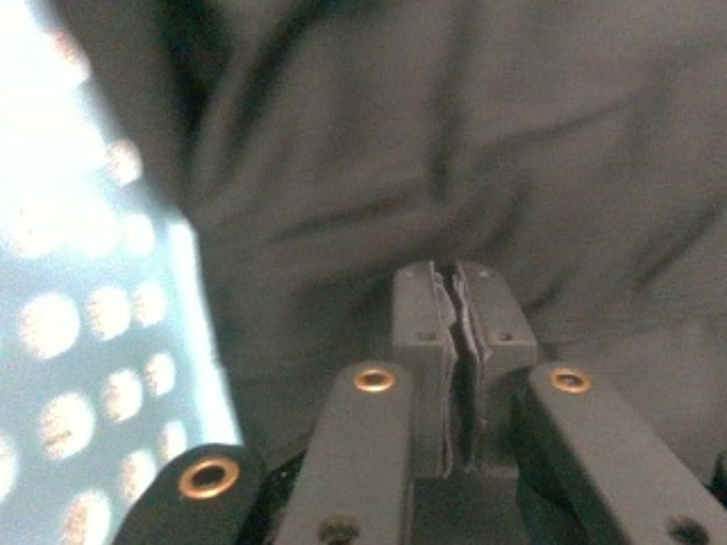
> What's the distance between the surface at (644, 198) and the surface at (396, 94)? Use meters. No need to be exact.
roughly 0.08 m
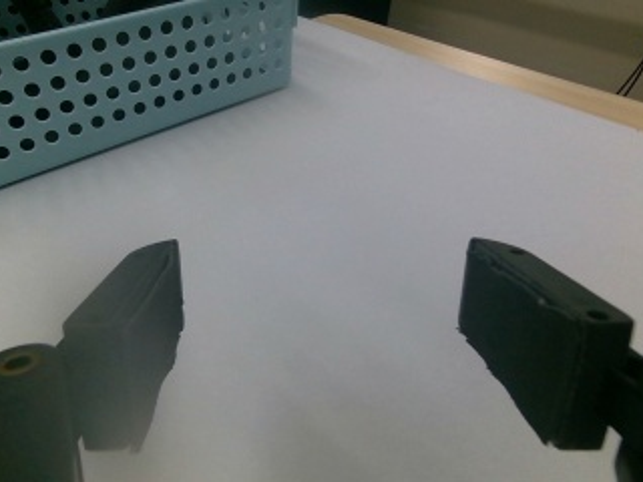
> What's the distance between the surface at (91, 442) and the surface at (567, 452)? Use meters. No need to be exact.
roughly 0.16 m
